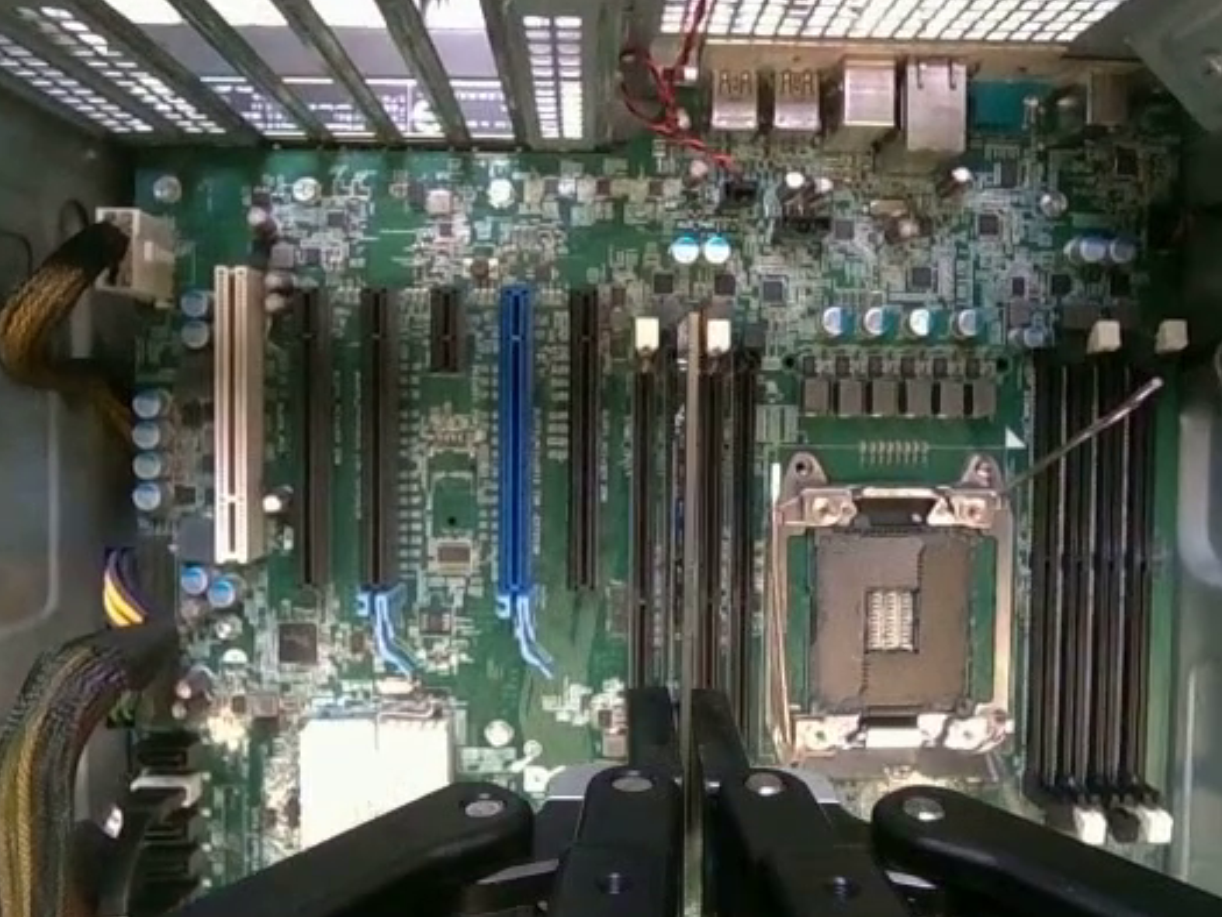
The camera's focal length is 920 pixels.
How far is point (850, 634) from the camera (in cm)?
28.3
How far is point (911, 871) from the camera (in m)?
0.097
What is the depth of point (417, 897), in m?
0.090
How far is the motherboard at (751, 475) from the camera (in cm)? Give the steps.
Physical span ≈ 31.7 cm
Edges: (135, 503), (1172, 457)
Span in pixels = √((1172 − 135)² + (503 − 457)²) = 1038 px
Distance from the camera = focal length × physical span / span in pixels = 920 × 31.7 / 1038 = 28.1 cm
